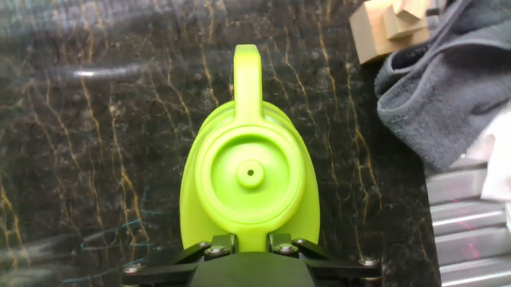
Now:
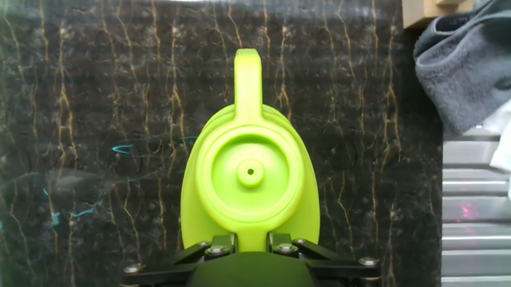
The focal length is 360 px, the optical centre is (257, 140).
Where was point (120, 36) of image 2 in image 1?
[55, 125]
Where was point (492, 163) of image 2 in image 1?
[483, 194]
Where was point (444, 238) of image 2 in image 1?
[444, 285]
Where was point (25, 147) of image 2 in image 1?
out of view
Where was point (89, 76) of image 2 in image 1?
[29, 174]
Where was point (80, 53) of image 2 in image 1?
[15, 150]
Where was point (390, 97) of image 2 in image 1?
[359, 141]
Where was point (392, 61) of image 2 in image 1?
[354, 102]
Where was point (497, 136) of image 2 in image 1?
[484, 163]
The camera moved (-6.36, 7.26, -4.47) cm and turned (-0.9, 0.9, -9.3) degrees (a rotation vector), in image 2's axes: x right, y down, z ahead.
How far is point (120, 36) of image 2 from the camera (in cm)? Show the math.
In image 1: (55, 125)
Lens distortion: small
With the camera's turn undone = (55, 125) rotated by (0.9, -0.9, 9.3) degrees = (53, 86)
Shift in x = 53 - 120 = -67 px
Pixels from centre = 53 - 257 = -204 px
Depth = (focal length * move right - pixels from centre * move ahead) / shift = (360 * (-6.36) - (-204) * (-4.47)) / (-67) = (-2289.6 - 911.88) / (-67) = -3201.48 / (-67) = 47.8 cm
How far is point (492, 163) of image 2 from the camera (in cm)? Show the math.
In image 1: (483, 194)
Lens distortion: small
With the camera's turn undone = (483, 194) rotated by (0.9, -0.9, 9.3) degrees = (464, 223)
Shift in y = 223 - 163 = 60 px
Pixels from centre = 223 - 140 = 83 px
Depth = (focal length * move down - pixels from centre * move ahead) / shift = (360 * 7.26 - 83 * (-4.47)) / 60 = (2613.6 - (-371.01)) / 60 = 2984.61 / 60 = 49.7 cm
